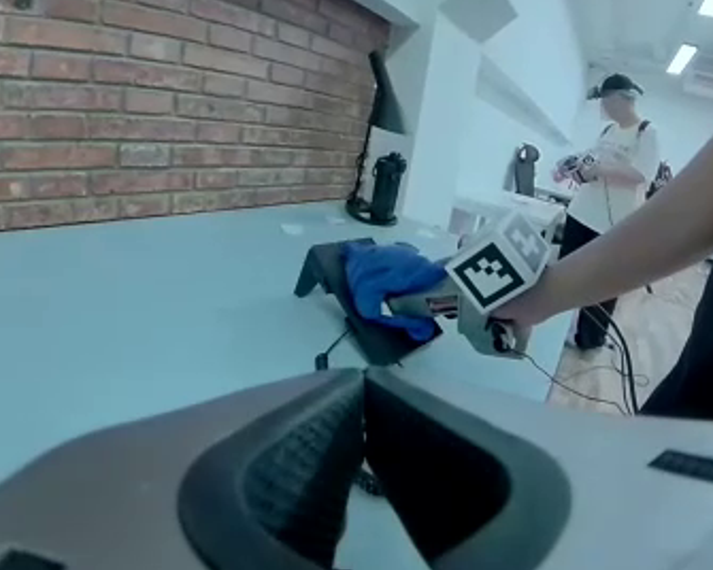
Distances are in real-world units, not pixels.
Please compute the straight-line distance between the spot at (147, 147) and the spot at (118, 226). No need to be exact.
7 inches

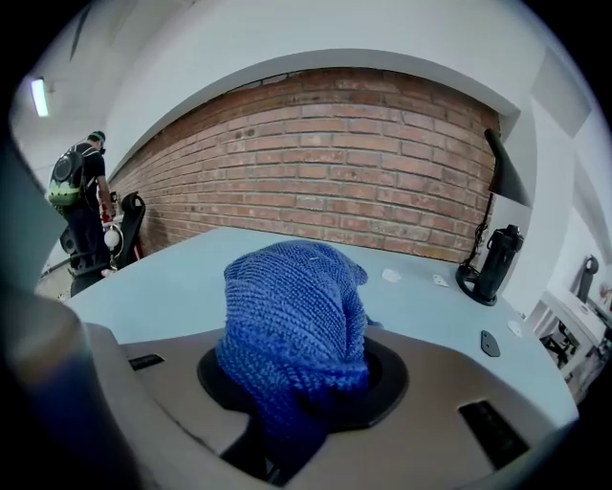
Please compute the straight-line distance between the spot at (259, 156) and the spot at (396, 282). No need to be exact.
26 inches

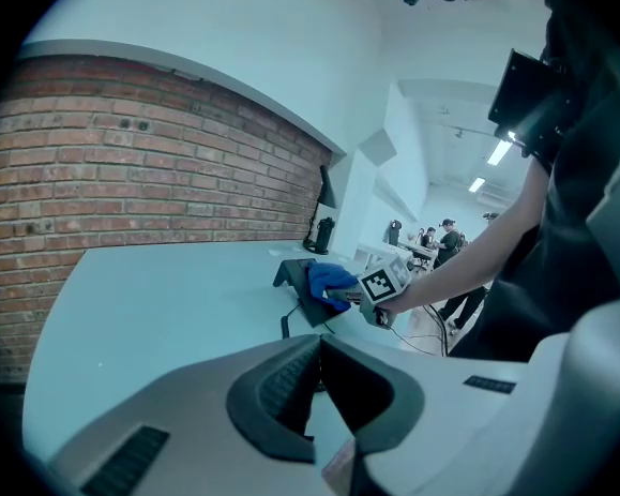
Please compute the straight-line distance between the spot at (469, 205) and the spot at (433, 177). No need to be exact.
55 inches

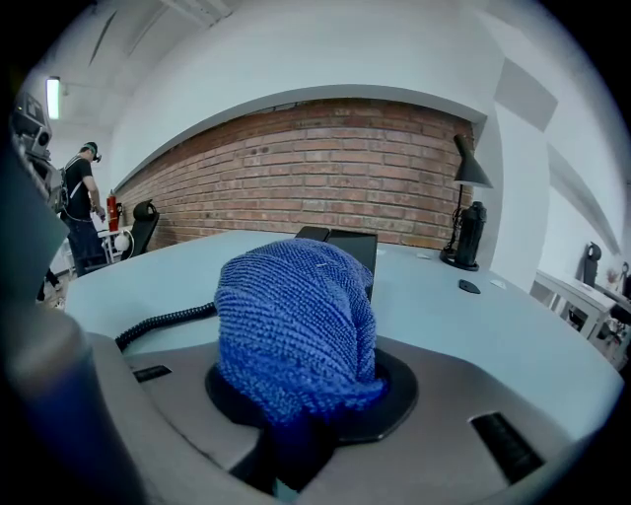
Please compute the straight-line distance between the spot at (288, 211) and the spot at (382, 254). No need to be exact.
19 inches

